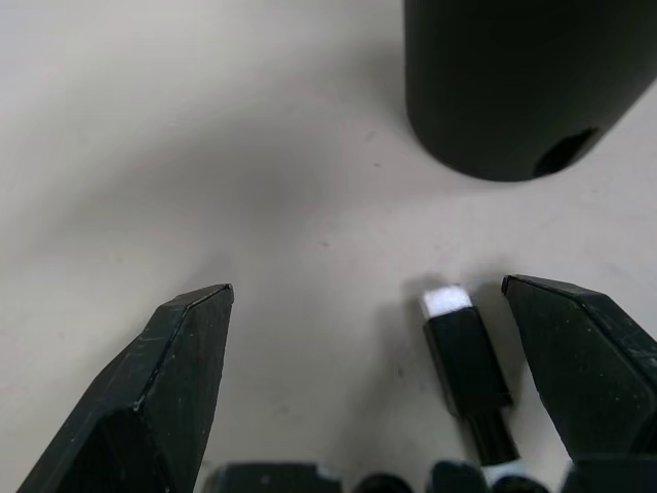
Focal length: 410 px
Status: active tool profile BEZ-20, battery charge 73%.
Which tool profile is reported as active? The active tool profile is BEZ-20.
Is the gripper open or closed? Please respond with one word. Open
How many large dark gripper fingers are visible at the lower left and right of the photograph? Two fingers
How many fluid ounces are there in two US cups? There are 16 US fluid ounces in two US cups.
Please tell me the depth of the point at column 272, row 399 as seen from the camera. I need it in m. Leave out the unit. 0.101
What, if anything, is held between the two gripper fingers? The gripper does not appear to be holding anything.
